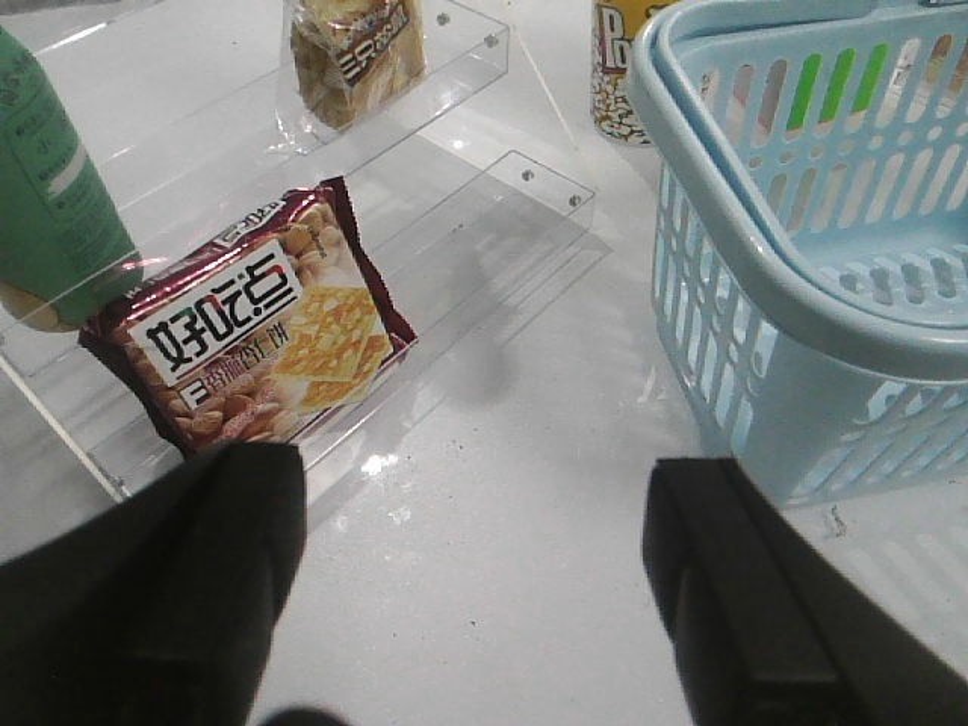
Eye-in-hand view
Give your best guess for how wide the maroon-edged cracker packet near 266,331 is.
137 millimetres.

